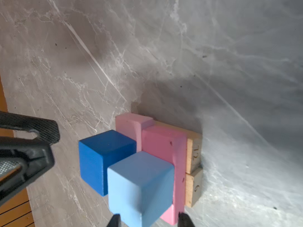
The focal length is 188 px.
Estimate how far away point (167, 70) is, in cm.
14.4
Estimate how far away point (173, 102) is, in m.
0.15
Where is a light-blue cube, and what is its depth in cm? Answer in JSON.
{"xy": [140, 186], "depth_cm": 9.9}
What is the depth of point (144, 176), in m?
0.11
